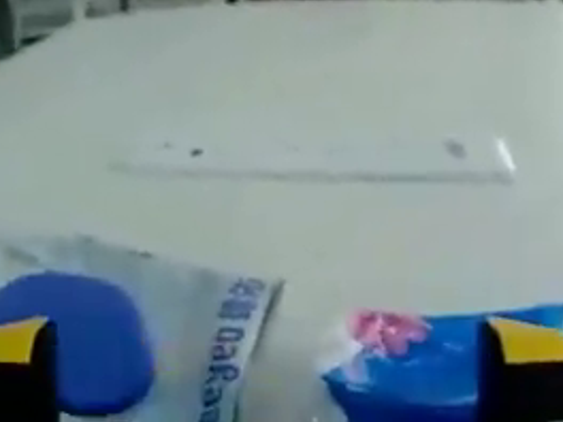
(1) Pick the farther one: the flat white strip at pixel (x=320, y=156) or the pale packet at pixel (x=192, y=365).
Solution: The farther one is the flat white strip.
(2) I'd like the distance from the camera to the pouch at pixel (x=427, y=408). I need it in mm. No need to be exact.
Solution: That's 128 millimeters.
(3) How much distance separates the camera from the spot at pixel (x=438, y=165), in mm? No need to be exact.
Solution: 301 millimeters from the camera.
(4) how far away is the spot at pixel (x=3, y=139) from the camera in this shot
I need it in mm. No need to be exact.
Solution: 403 millimeters, roughly.
(5) Estimate the camera's range to the spot at pixel (x=534, y=282). I need it in mm. No need to be exact.
Solution: The depth is 207 millimeters.
(6) Which one is closer to the lens, the spot at pixel (x=237, y=86) or the spot at pixel (x=495, y=293), in this image?
Solution: The spot at pixel (x=495, y=293) is in front.
(7) Say which is more distant from the camera: the spot at pixel (x=295, y=231) or the spot at pixel (x=52, y=143).
Solution: the spot at pixel (x=52, y=143)
(8) In three-dimensional space, how far apart are the pale packet at pixel (x=192, y=365) and the spot at pixel (x=295, y=231), in mm? No need to be exact.
Solution: Just about 110 millimeters.
